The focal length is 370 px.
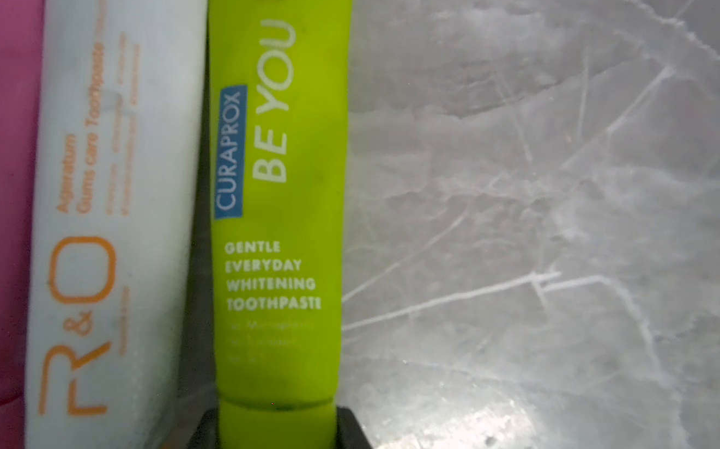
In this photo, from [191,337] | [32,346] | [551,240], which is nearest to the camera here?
[32,346]

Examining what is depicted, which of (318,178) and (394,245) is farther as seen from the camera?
(394,245)

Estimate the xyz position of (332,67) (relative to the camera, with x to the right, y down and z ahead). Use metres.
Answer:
(-0.007, -0.037, 0.091)

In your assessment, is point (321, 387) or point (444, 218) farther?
point (444, 218)

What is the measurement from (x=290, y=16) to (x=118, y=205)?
61mm

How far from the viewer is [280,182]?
83mm

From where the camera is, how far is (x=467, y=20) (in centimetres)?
12.2

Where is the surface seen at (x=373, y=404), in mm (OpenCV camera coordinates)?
(3, 49, 111)

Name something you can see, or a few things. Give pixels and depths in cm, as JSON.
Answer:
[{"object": "lime-green toothpaste tube", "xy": [278, 173], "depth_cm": 8.4}]

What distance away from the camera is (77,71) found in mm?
76

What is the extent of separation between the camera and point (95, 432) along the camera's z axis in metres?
0.068

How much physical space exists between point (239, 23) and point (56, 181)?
2.24 inches

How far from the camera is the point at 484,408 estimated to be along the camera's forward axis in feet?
0.390

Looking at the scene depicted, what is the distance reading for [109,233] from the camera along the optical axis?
7.5cm

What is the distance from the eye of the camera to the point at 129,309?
0.075 metres

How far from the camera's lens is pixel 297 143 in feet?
0.279

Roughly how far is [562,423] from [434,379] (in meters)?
0.041

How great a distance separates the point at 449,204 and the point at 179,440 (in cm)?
10.3
